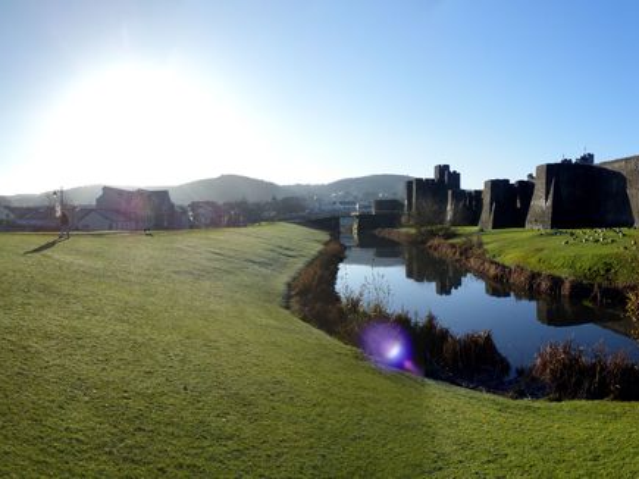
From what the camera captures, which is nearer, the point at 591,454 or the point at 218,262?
the point at 591,454

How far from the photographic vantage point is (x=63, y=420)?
9.30m

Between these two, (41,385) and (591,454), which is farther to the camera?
(41,385)

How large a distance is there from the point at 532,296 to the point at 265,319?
16.5m

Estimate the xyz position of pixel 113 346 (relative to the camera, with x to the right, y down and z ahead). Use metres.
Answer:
(-4.12, 2.23, 13.46)

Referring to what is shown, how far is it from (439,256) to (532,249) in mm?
17661

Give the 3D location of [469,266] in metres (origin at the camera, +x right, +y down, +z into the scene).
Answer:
(12.25, 2.23, 46.52)

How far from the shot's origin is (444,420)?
1046cm

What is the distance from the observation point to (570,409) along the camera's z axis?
35.7 feet

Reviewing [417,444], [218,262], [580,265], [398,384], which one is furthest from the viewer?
[218,262]

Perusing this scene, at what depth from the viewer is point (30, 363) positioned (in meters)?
11.4

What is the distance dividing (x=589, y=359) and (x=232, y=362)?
9932 mm

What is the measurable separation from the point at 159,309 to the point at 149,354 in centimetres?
577

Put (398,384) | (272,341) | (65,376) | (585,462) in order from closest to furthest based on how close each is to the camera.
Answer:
(585,462) → (65,376) → (398,384) → (272,341)

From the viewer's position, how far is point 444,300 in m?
31.4

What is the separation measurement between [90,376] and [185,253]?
2680cm

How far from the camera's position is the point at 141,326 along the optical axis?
15.8 m

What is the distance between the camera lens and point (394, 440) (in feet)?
31.0

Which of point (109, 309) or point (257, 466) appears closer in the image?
point (257, 466)

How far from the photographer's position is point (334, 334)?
2127 centimetres

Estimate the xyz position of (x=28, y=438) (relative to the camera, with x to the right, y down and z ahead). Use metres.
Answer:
(-3.67, 2.60, 8.66)

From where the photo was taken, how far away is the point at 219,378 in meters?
11.9

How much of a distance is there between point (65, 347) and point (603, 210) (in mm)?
53437
